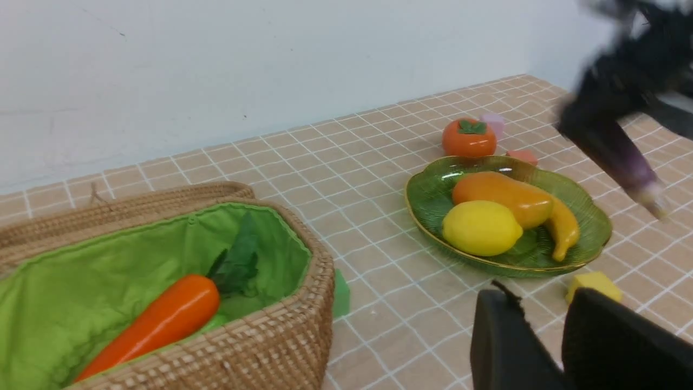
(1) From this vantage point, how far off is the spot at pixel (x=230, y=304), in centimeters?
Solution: About 45.6 centimeters.
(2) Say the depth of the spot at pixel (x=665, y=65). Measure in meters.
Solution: Its depth is about 0.394 meters.
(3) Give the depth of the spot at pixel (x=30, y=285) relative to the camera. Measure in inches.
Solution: It's about 14.9 inches away.
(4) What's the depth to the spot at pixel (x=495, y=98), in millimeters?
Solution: It's 1046 millimeters away.
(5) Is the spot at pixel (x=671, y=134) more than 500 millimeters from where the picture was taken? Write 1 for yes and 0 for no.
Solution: 1
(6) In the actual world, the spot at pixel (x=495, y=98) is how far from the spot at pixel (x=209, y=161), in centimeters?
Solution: About 61.8 centimeters apart.
